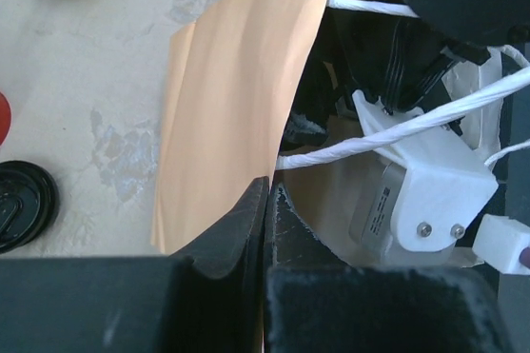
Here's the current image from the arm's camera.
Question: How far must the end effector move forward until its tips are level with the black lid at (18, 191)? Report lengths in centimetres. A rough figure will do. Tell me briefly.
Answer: 12 cm ahead.

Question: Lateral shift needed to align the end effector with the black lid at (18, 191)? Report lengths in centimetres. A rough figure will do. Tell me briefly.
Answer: Should be 27 cm left.

